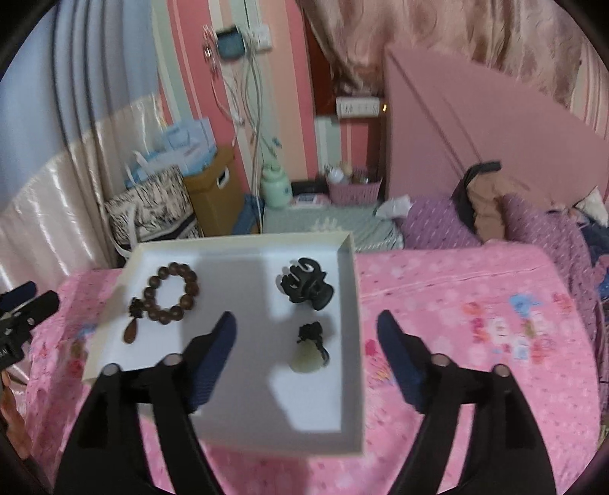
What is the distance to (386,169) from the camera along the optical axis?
726mm

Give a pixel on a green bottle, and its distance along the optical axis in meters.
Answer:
(275, 187), 0.824 meters

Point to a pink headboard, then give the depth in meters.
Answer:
(475, 133), 0.587 meters

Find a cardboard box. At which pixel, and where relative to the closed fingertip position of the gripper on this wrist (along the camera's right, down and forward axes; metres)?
(216, 194), offset (-0.287, -0.215, 0.579)

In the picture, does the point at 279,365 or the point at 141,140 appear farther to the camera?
the point at 141,140

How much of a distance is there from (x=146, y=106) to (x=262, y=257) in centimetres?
83.5

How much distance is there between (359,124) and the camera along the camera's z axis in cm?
74.3

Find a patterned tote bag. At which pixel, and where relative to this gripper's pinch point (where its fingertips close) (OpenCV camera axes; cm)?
(152, 209), offset (-38.5, -13.6, 36.4)

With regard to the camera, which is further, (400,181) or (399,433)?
(400,181)

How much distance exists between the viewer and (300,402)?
0.607 ft

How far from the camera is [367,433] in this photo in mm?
157

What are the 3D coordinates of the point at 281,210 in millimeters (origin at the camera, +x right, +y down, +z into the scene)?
(-90, -146, 875)

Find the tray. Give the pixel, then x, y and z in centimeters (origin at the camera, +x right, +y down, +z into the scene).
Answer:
(243,274), at (-7.9, 3.2, 29.3)

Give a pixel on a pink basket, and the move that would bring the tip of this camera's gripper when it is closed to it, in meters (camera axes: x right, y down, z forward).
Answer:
(353, 188), offset (0.168, -0.250, 0.659)

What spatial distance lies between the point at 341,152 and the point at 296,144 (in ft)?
0.563

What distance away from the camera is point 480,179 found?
642 millimetres

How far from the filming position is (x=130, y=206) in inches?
18.31

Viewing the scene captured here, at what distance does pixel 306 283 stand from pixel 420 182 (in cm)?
68.1

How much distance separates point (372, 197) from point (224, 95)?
0.648 metres

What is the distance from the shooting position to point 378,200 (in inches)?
32.76

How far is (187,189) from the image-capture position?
0.610 metres

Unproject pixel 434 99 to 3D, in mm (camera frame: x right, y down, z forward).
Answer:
(410, -474, 546)

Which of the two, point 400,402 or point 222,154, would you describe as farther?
point 222,154
